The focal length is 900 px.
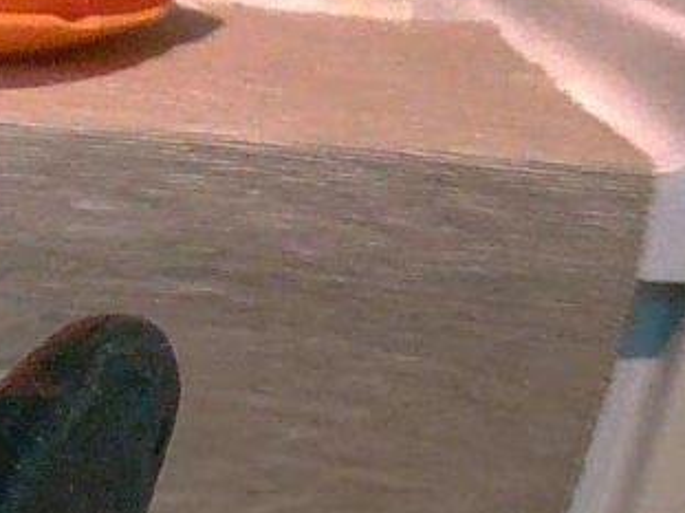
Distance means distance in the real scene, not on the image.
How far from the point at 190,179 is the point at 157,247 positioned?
0.022 meters

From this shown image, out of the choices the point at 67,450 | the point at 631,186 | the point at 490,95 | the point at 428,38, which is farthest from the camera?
the point at 428,38

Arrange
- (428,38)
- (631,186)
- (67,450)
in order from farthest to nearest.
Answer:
(428,38)
(631,186)
(67,450)

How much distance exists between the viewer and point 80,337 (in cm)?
8.9

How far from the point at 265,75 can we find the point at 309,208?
6.7cm

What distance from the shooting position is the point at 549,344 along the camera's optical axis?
0.261 m

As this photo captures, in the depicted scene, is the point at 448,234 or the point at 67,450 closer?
the point at 67,450

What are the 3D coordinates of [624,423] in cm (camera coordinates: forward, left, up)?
(27.6, -9.0, -5.3)

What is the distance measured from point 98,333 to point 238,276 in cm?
16.1

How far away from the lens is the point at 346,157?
9.39 inches

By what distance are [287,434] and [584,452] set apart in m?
0.095

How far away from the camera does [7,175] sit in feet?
0.780

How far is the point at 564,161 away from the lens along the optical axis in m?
0.240

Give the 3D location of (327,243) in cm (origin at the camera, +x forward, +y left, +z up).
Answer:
(24.7, 0.4, 0.3)

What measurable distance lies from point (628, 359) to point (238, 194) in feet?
0.414

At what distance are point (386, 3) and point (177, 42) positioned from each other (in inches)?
8.72

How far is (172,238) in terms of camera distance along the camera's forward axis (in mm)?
246

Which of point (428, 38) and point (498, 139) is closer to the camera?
point (498, 139)

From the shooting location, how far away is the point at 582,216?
244 mm

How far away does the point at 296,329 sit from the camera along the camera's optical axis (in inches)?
10.16

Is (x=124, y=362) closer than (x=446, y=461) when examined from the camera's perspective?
Yes

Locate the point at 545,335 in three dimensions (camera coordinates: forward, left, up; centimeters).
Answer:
(26.0, -6.0, -2.4)

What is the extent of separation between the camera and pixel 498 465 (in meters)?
0.282
